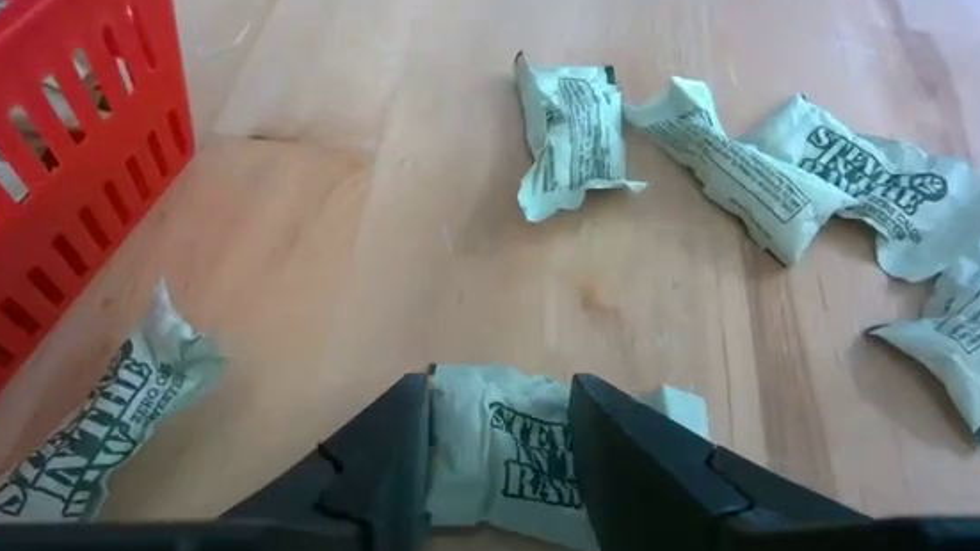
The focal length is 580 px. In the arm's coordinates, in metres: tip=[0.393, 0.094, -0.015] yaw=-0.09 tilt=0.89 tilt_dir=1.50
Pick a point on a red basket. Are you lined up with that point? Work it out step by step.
Red basket: pixel (15, 203)
Going straight down, the gripper lands at: (513, 407)
Gap right in the picture ≈ -0.080 m
Gap up in the picture ≈ 0.021 m
Picture right, in the arm's axes = (cos(yaw), sin(yaw)) = (cos(-0.09), sin(-0.09)) = (0.996, -0.090)
Picture up, in the arm's axes = (-sin(yaw), cos(yaw)) = (0.090, 0.996)
Move = gap right * picture right + gap up * picture up = -0.080 * (0.996, -0.090) + 0.021 * (0.090, 0.996) = (-0.078, 0.028) m
Goal = tip + move = (0.393, 0.094) + (-0.078, 0.028) = (0.315, 0.122) m
Distance to move = sqrt((-0.078)^2 + 0.028^2) = 0.083 m
Lined up (within 0.02 m)? 0.083 >= 0.02, so no
